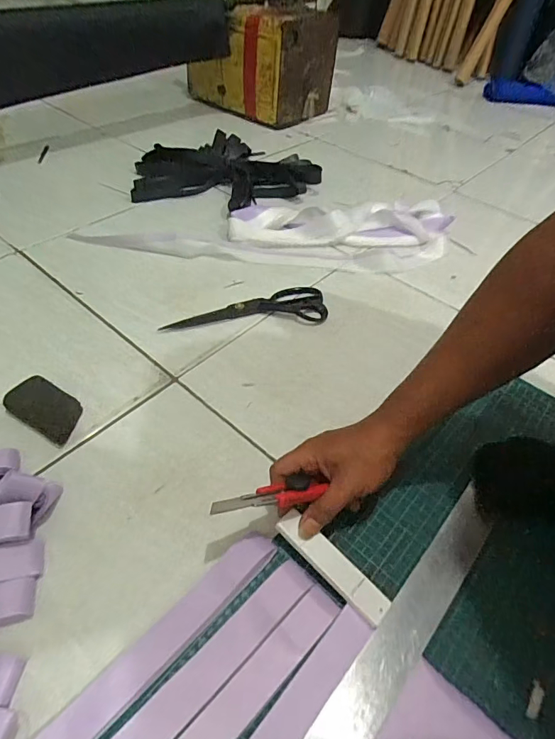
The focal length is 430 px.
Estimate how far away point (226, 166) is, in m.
0.870
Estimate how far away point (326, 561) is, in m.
0.381
